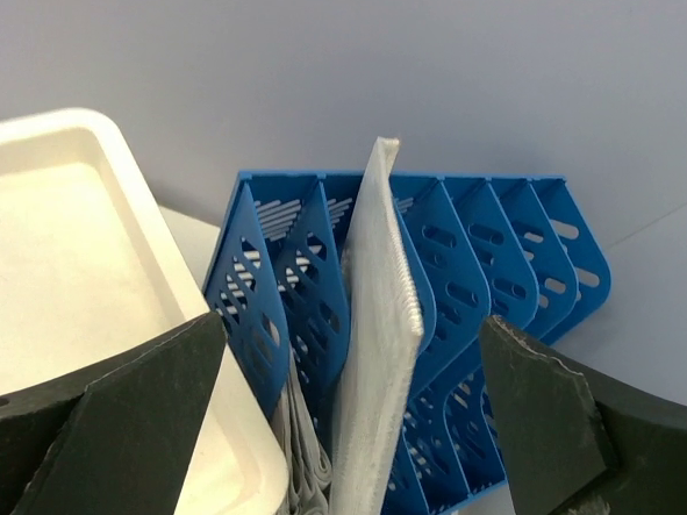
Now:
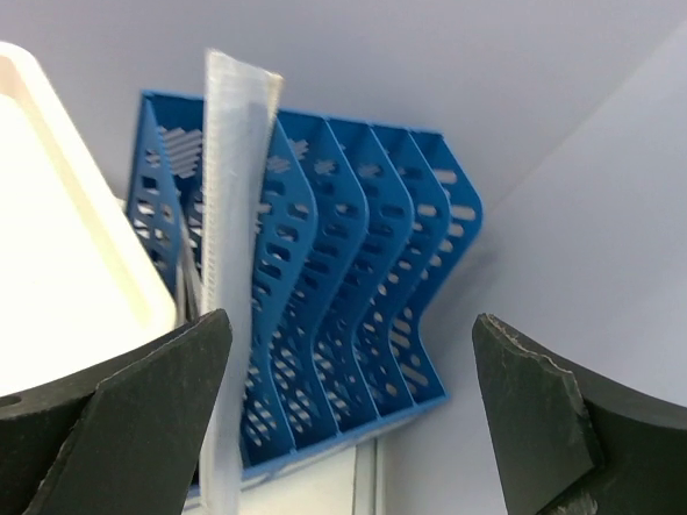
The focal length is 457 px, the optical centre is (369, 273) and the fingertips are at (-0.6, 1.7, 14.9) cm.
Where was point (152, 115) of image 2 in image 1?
[249, 193]
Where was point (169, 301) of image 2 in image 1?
[278, 453]
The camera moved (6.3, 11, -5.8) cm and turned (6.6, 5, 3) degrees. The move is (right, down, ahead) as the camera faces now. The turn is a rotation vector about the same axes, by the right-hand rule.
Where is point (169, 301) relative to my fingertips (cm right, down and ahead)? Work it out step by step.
In image 1: (278, 453)
Lens distortion: small
With the camera's turn undone = (278, 453) rotated by (-6.6, -5, -3) degrees = (241, 528)
Disparity in y = 528 − 301 = 227 px
Pixels from centre = 528 − 273 = 255 px
Depth = (focal length × move down − pixels from centre × move ahead) / disparity = (457 × 11 − 255 × (-5.8)) / 227 = (5027 − (-1479)) / 227 = 6506 / 227 = 28.7 cm
Right of the camera = (x − centre x) × depth / focal length = (169 − 369) × 28.7 / 457 = -12.6 cm
Down from the camera = (y − centre y) × depth / focal length = (301 − 273) × 28.7 / 457 = 1.8 cm
Offset = (right, down, depth) − fingertips = (-12.6, 1.8, 28.7) − (-0.6, 1.7, 14.9) = (-12.0, 0.1, 13.8) cm
Between the fingers? no
